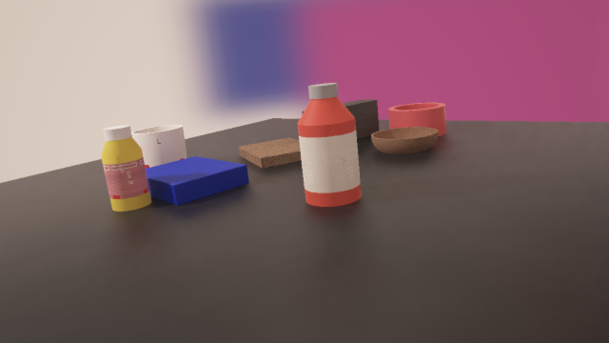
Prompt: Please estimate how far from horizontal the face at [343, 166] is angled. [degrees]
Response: 90

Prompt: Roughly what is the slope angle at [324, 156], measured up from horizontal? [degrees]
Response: 90

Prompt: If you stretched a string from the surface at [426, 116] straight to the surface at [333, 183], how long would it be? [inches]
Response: 13.8

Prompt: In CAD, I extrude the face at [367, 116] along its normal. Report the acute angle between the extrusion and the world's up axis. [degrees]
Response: 90

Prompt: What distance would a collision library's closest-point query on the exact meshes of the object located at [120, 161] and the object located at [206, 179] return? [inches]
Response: 0.3

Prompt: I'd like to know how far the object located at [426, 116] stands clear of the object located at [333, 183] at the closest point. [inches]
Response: 11.2

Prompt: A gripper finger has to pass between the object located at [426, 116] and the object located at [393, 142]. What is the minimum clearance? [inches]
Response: 0.6

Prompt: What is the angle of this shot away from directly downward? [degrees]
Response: 76

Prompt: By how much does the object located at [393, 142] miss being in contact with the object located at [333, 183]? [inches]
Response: 6.7

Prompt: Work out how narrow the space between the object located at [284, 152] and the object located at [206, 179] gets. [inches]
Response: 2.3

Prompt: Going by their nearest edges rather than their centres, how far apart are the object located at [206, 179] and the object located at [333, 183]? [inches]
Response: 4.5

